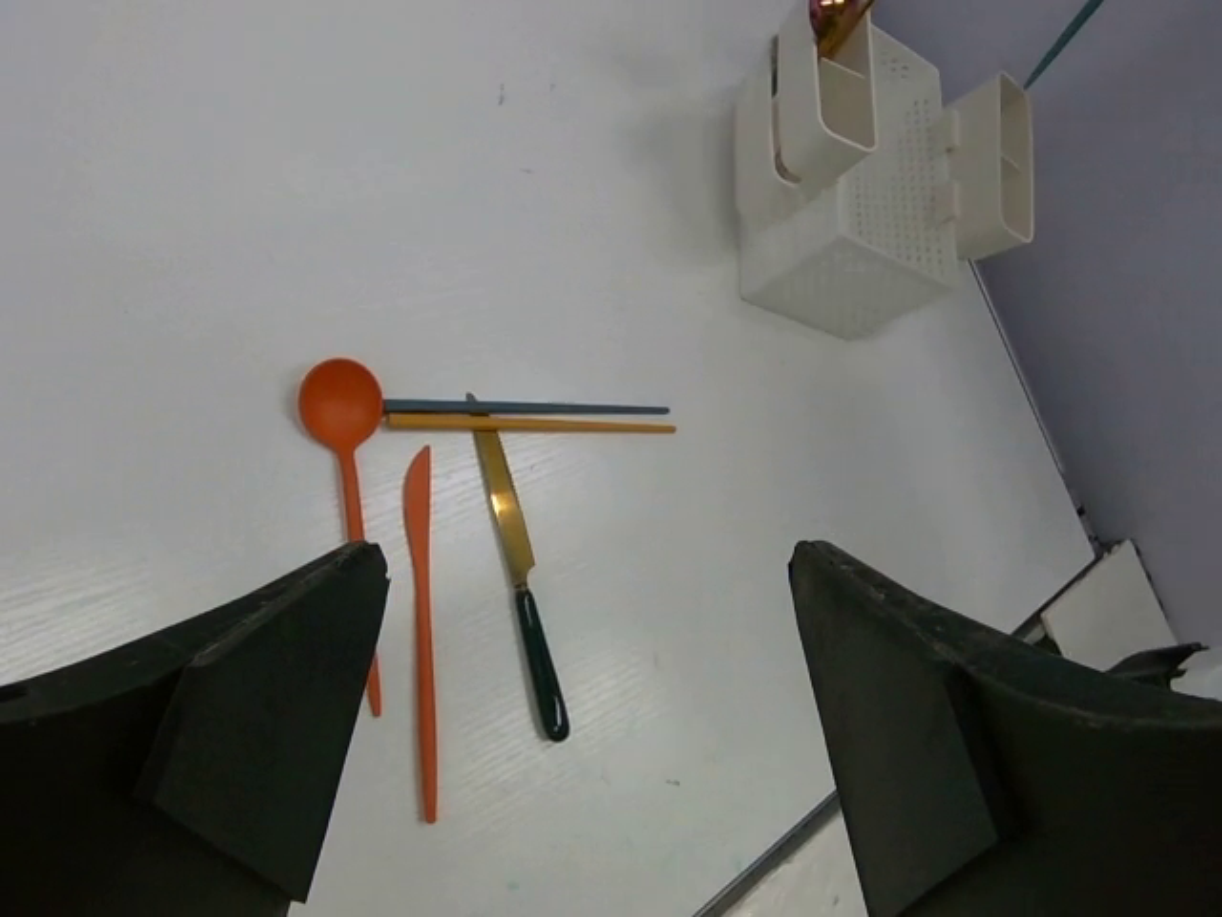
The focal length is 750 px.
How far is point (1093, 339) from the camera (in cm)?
72.5
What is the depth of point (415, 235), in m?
0.431
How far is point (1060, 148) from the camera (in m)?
0.696
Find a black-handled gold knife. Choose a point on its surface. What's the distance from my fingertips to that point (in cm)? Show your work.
Where the fingertips would meet: at (587, 551), depth ≈ 14.9 cm
Black-handled gold knife: at (499, 482), depth ≈ 41.9 cm
Forward = object depth - fingertip depth = 41.9 - 14.9 = 27.0 cm
Right of the fingertips ≈ -6.0 cm
Down from the fingertips ≈ -0.9 cm
Straight-line distance = √(forward² + right² + down²) = √(27.0² + (-6.0)² + (-0.9)²) = 27.7 cm
